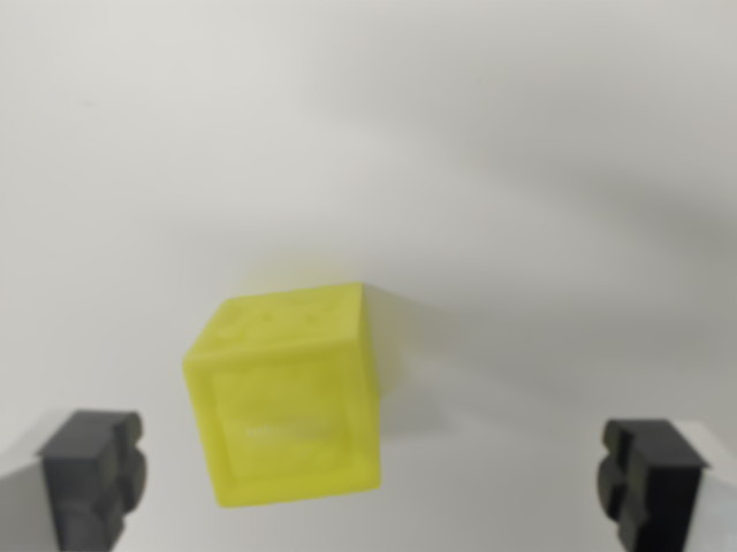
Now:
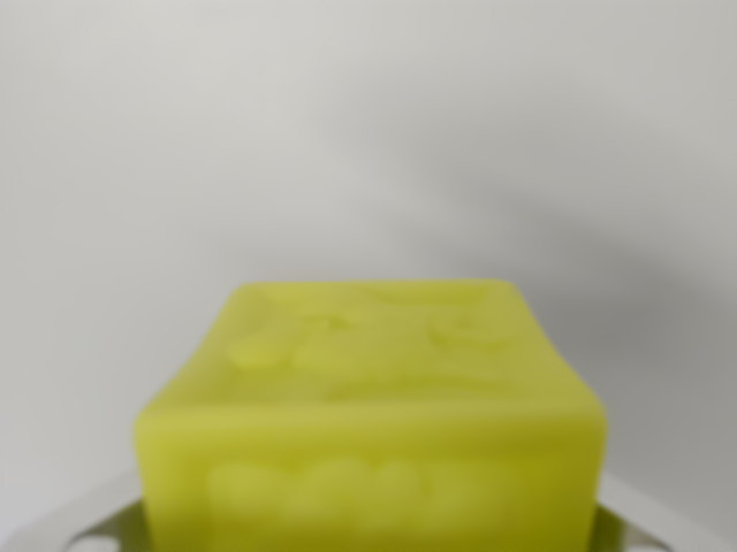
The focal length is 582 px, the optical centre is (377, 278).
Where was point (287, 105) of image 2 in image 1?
[176, 219]
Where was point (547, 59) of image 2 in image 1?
[475, 125]
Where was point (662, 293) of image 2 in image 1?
[655, 370]
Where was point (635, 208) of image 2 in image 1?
[608, 280]
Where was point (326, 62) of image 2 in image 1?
[212, 165]
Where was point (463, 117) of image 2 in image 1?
[386, 205]
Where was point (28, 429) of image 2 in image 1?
out of view
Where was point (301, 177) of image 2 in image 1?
[208, 297]
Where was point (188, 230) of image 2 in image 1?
[89, 372]
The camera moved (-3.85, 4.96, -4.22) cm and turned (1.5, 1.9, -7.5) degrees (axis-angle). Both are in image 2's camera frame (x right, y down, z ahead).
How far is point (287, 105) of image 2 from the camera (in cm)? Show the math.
Same point in image 1: (176, 219)
Lens distortion: small
Corrected for the turn = (176, 219) rotated by (-1.5, -1.9, 7.5) degrees = (163, 207)
Shift in x = 163 − 287 = -124 px
Pixels from centre = 163 − 377 = -214 px
Depth = (focal length × move right − pixels from centre × move ahead) ÷ shift = (582 × (-3.85) − (-214) × (-4.22)) ÷ (-124) = (-2240.7 − 903.08) ÷ (-124) = -3143.78 ÷ (-124) = 25.4 cm
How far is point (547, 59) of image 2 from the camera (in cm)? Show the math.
Same point in image 1: (475, 125)
Lens distortion: small
Corrected for the turn = (475, 125) rotated by (-1.5, -1.9, 7.5) degrees = (473, 155)
Shift in y = 155 − 59 = 96 px
Pixels from centre = 155 − 278 = -123 px
Depth = (focal length × move down − pixels from centre × move ahead) ÷ shift = (582 × 4.96 − (-123) × (-4.22)) ÷ 96 = (2886.72 − 519.06) ÷ 96 = 2367.66 ÷ 96 = 24.7 cm
